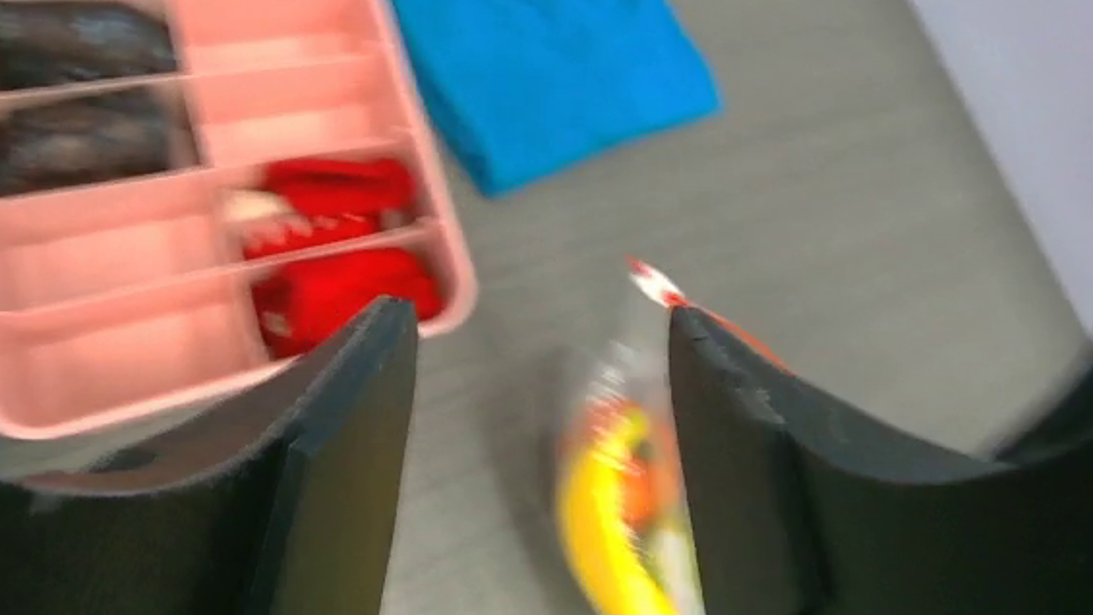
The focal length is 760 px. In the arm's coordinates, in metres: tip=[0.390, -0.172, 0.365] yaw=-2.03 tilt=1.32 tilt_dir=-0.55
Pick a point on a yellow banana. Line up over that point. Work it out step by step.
Yellow banana: pixel (629, 600)
Spot straight below the gripper: (348, 488)
Offset right in the picture: about 0.140 m
Offset up in the picture: about -0.059 m
Picture right, in the arm's axes = (cos(yaw), sin(yaw)) = (cos(-2.03), sin(-2.03)) = (-0.443, -0.896)
Picture up, in the arm's axes = (-sin(yaw), cos(yaw)) = (0.896, -0.443)
Move = offset right * picture right + offset up * picture up = 0.140 * (-0.443, -0.896) + (-0.059) * (0.896, -0.443) = (-0.115, -0.099) m
New position = tip + move = (0.390, -0.172) + (-0.115, -0.099) = (0.275, -0.271) m
Distance to move = sqrt((-0.115)^2 + (-0.099)^2) = 0.152 m
Lined up to begin with (within 0.02 m)? 0.152 >= 0.02, so no
